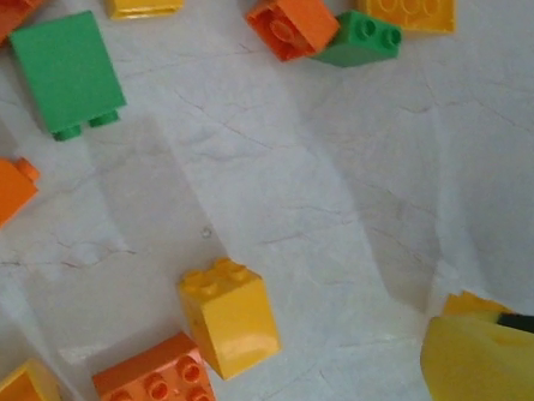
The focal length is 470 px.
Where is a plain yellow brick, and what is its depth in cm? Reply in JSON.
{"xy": [229, 315], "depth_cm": 20.6}
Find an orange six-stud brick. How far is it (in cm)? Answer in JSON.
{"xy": [155, 393], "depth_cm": 20.6}
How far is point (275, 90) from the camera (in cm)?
24.6
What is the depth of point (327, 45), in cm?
22.7
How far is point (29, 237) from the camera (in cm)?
20.1
